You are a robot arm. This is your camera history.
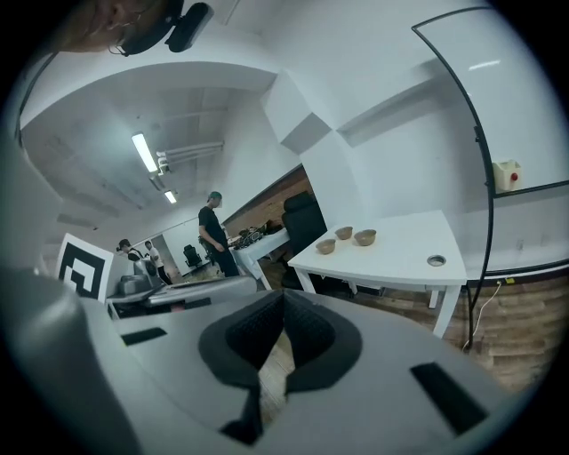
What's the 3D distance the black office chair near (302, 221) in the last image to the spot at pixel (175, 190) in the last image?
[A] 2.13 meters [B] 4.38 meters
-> B
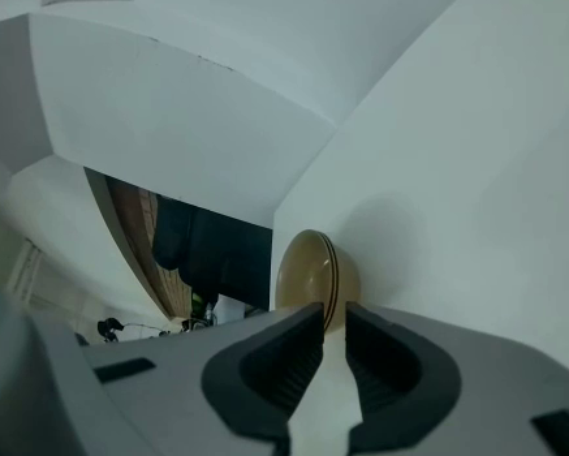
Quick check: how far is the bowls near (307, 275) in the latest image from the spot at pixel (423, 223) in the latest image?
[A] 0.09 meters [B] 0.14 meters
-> B
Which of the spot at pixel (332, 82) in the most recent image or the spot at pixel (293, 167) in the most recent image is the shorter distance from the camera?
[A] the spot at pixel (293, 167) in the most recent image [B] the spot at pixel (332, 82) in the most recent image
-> B
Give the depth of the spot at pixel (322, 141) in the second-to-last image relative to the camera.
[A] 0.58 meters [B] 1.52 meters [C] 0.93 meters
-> C
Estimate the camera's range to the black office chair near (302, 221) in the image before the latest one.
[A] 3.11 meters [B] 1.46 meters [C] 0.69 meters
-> B
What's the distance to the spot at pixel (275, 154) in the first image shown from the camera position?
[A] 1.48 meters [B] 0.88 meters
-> A
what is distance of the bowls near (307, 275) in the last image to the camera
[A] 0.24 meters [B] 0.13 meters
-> A
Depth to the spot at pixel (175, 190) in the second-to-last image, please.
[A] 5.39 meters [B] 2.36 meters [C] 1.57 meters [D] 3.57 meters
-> D
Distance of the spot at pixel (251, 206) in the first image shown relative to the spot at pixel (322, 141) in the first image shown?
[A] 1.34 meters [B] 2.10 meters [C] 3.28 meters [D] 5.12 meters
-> B
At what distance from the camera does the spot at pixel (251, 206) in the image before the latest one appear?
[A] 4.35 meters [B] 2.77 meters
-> B
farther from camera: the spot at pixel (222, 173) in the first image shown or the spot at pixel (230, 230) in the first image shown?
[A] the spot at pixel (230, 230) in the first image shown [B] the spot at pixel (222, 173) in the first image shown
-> A
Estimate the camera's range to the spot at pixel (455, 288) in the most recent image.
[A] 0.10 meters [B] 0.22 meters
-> A
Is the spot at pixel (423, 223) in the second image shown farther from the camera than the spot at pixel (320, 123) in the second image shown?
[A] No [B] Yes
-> A
